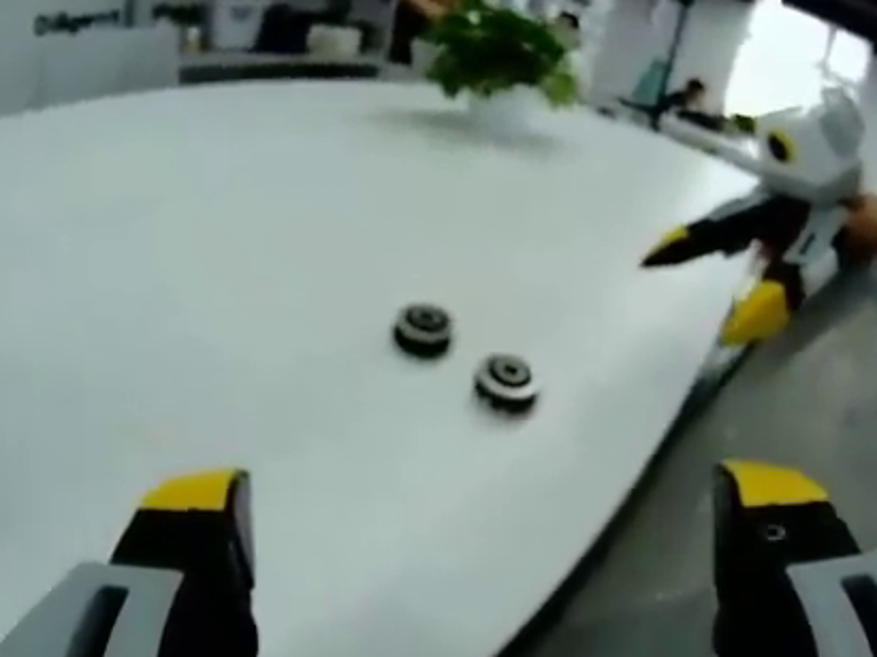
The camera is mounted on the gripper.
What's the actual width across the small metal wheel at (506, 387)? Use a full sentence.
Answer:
Side to side, the width of the small metal wheel at (506, 387) is about 1.6 inches.
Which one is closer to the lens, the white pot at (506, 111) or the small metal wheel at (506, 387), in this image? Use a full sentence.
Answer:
Between the white pot at (506, 111) and the small metal wheel at (506, 387), the lens is nearest to the small metal wheel.
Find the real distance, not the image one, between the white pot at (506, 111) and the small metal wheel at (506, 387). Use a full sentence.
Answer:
The estimated distance from the small metal wheel at (506, 387) to the white pot at (506, 111) is 30.5 inches.
